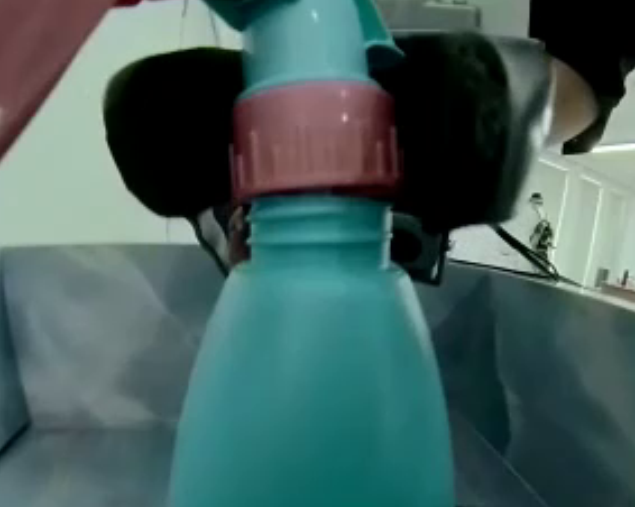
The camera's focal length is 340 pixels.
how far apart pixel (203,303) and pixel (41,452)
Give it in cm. Around 15.8 centimetres
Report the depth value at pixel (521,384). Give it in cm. Around 19.0 centimetres
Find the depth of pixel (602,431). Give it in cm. Around 12.7 centimetres
